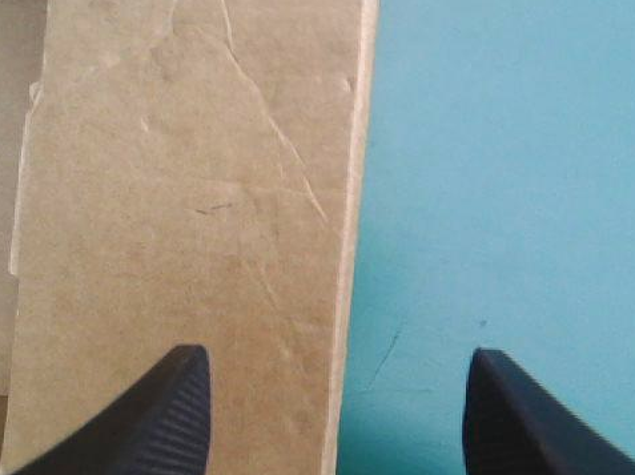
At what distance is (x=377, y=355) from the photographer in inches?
10.83

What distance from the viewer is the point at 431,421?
277 mm

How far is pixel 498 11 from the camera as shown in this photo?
0.270 metres

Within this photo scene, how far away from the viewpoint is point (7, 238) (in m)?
0.269

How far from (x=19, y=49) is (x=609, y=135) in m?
0.243

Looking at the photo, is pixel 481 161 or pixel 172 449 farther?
pixel 481 161

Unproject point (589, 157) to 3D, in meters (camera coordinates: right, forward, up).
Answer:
(0.114, 0.274, 0.033)

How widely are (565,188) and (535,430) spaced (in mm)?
204

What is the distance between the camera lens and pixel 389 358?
10.83 inches

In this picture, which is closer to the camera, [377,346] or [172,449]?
[172,449]

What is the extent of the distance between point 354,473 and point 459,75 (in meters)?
0.171

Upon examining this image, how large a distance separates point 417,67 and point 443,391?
13.6cm

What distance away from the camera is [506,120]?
0.272 meters

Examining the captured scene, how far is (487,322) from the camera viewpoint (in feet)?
0.904

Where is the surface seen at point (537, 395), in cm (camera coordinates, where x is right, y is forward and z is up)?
(3.3, 10.0, -2.4)

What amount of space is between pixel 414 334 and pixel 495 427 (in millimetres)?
173

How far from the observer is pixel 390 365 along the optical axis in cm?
27.5

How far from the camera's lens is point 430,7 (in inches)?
10.58

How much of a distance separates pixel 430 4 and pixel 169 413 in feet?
0.727

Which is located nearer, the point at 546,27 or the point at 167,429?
the point at 167,429

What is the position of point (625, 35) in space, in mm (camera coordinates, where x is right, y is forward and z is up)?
(128, 272, 84)
